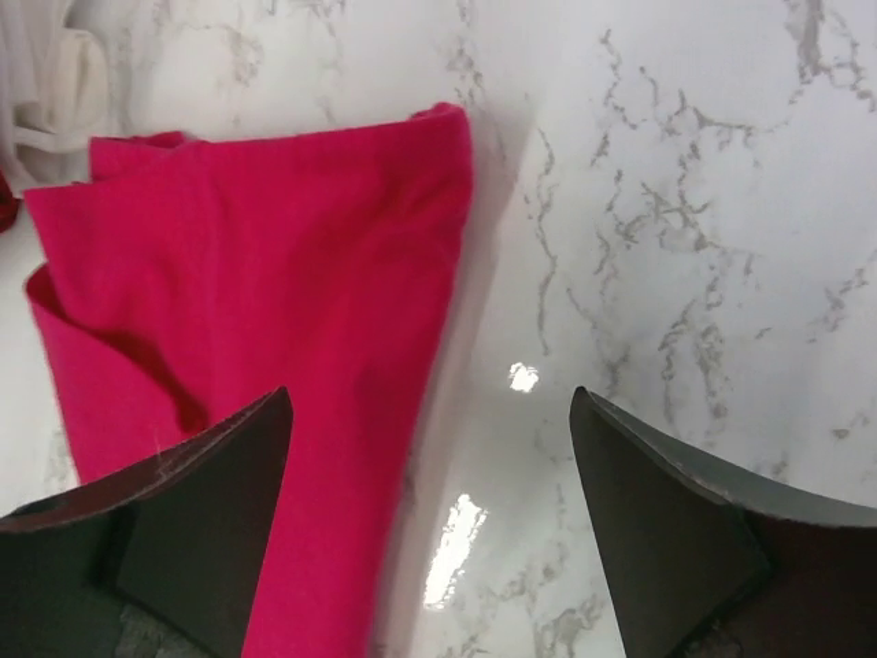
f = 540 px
**Question:** How far ahead along the tool axis is the red cloth at <217, 274> from the TCP? Measure in centimetres.
**Answer:** About 5.9 cm.

**Question:** Is the red cloth at <217, 274> leftward or rightward of the gripper?
**Answer:** Going by the photo, left.

